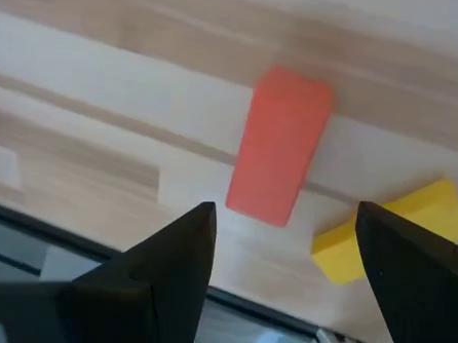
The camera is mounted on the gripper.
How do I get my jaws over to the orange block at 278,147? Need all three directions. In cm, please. 0.2 cm to the left, 1.4 cm up and 3.2 cm forward
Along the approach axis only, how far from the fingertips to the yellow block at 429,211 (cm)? About 4.1 cm
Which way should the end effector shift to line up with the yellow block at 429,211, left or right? Right
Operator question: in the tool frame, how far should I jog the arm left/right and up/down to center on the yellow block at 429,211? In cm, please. 7.1 cm to the right and 2.0 cm down
